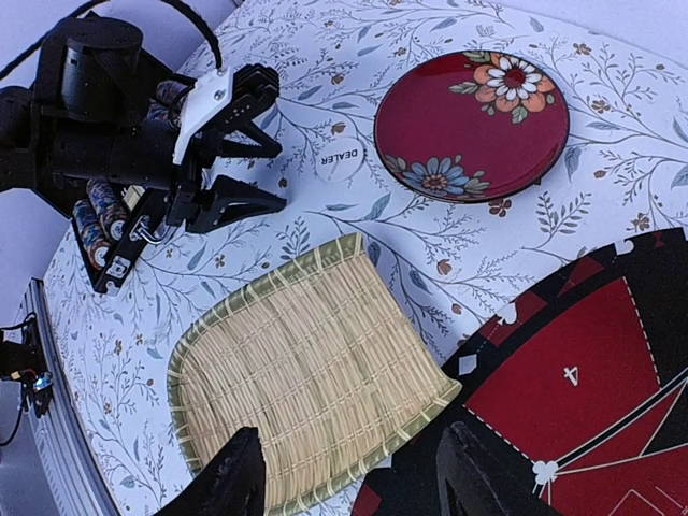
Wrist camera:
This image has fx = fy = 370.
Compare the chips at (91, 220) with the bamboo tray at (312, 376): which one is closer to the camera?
The bamboo tray.

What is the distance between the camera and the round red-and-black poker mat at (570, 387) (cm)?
Approximately 18.4 centimetres.

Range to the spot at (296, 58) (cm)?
Approximately 41.3 centimetres.

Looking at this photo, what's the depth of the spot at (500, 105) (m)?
Approximately 0.263 metres.

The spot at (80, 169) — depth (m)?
Approximately 0.221 metres.

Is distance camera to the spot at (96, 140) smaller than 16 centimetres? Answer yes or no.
No.

